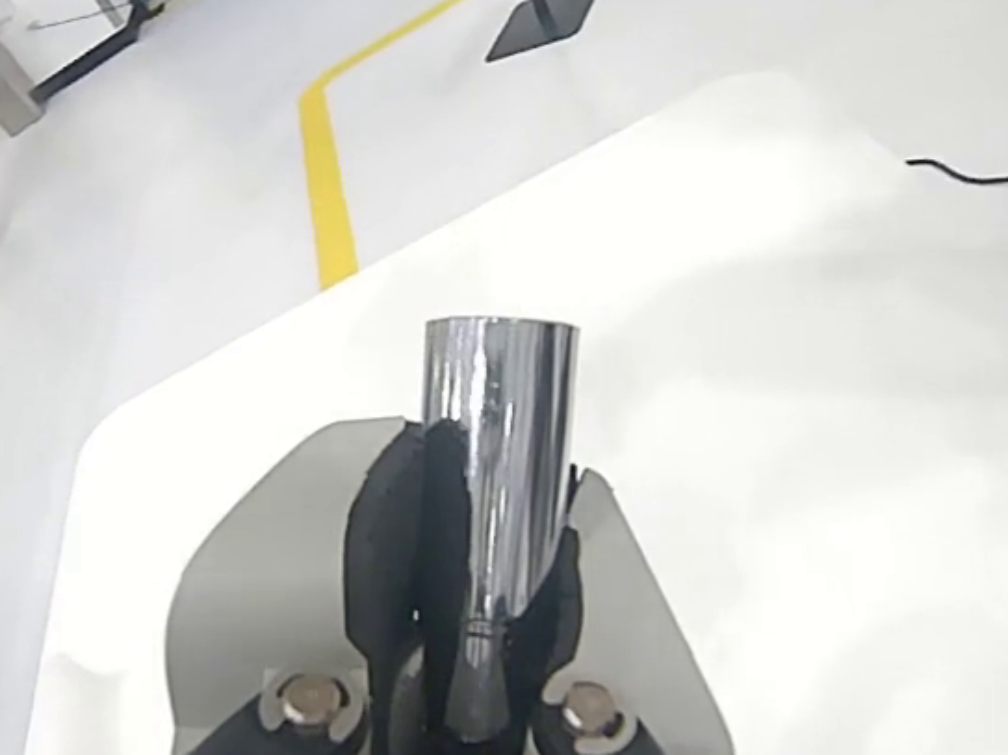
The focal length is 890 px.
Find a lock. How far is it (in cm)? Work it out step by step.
Position in the image: (504, 472)
Edges: (487, 728), (502, 315)
Size in pixels = sqrt((502 - 487)^2 + (728 - 315)^2) = 413 px
Physical size ≈ 5.1 cm
Depth = focal length * physical size / size in pixels = 890 * 5.1 / 413 = 11.0 cm
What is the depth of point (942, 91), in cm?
146.6
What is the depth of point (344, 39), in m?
3.070
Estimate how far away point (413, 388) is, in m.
0.570
